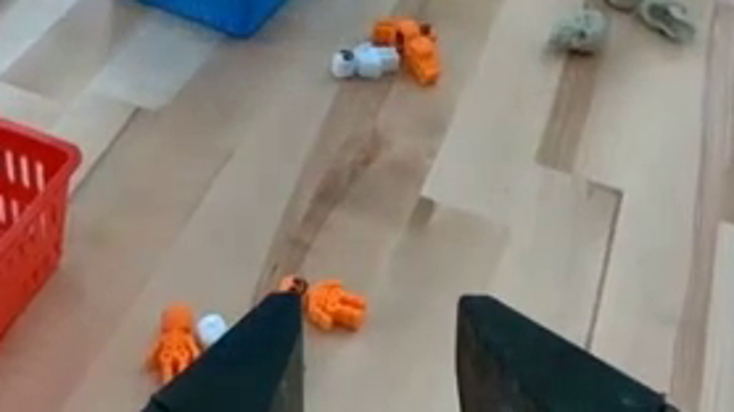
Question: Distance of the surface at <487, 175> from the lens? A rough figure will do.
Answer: 16 inches.

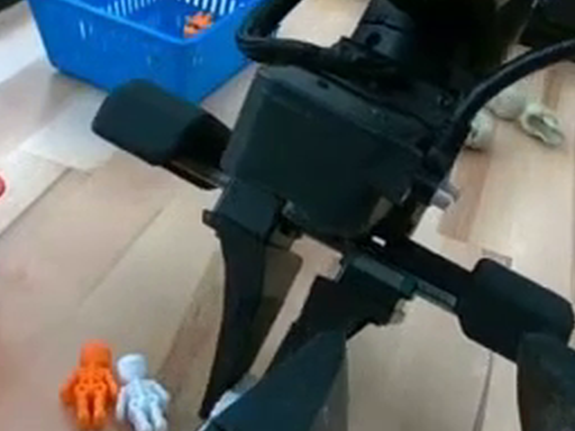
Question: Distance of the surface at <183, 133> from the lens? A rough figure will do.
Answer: 11 inches.

